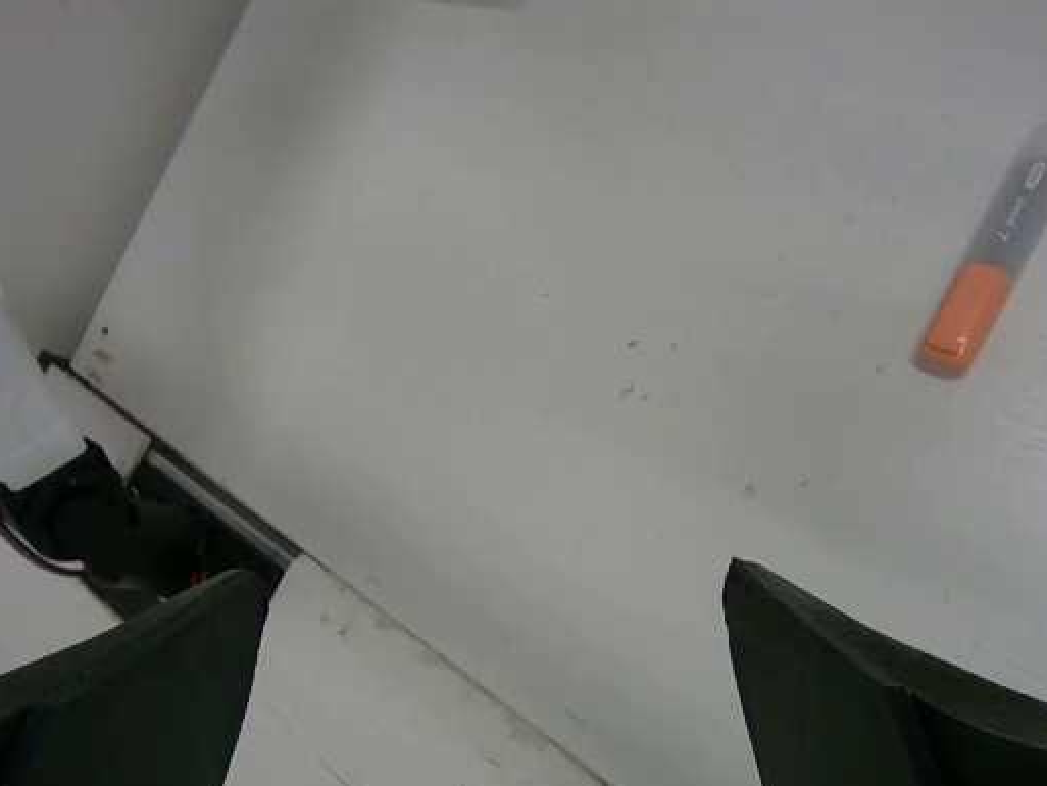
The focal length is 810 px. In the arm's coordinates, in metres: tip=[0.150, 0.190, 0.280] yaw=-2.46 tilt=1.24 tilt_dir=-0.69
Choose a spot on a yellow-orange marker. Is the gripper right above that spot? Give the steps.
Yellow-orange marker: at (1027, 203)
Spot straight below the gripper: (800, 676)
Error right in the image ≈ 0.125 m
Error up in the image ≈ 0.199 m
Image right, in the arm's axes = (cos(yaw), sin(yaw)) = (cos(-2.46), sin(-2.46)) = (-0.777, -0.630)
Image up, in the arm's axes = (-sin(yaw), cos(yaw)) = (0.630, -0.777)
Move = error right × image right + error up × image up = 0.125 × (-0.777, -0.630) + 0.199 × (0.630, -0.777) = (0.028, -0.233) m
Goal = tip + move = (0.150, 0.190) + (0.028, -0.233) = (0.178, -0.043) m
Length of the move = √(0.028² + (-0.233)²) = 0.235 m
Lined up (within 0.02 m)? 0.235 ≥ 0.02, so no
